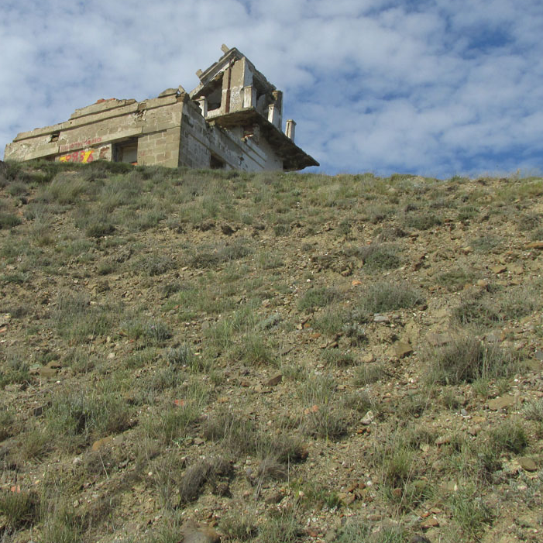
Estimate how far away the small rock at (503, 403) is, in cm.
599.2
